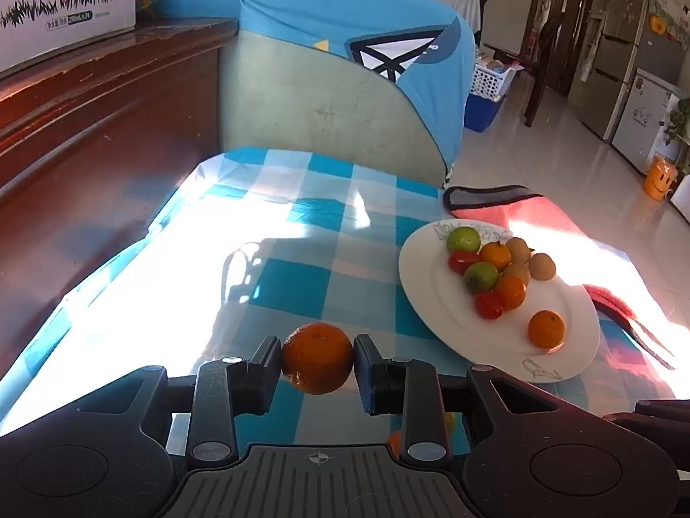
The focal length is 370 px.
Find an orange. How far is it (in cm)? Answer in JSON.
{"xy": [317, 356], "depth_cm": 13.3}
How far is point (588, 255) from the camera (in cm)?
33.7
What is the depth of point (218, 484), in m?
0.05
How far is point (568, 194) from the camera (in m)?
1.32
